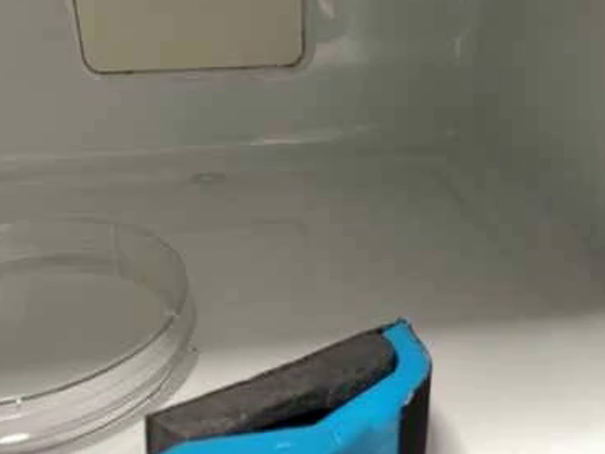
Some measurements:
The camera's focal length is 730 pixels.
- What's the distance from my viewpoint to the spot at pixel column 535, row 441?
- I'd estimate 16.4 centimetres.
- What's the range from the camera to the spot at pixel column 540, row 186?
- 27.0 centimetres.
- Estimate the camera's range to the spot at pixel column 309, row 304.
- About 21.4 centimetres from the camera.
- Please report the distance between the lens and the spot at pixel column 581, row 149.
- Looks like 25.7 centimetres.
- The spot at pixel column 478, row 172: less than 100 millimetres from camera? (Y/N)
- N
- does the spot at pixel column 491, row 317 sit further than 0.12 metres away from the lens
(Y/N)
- Y
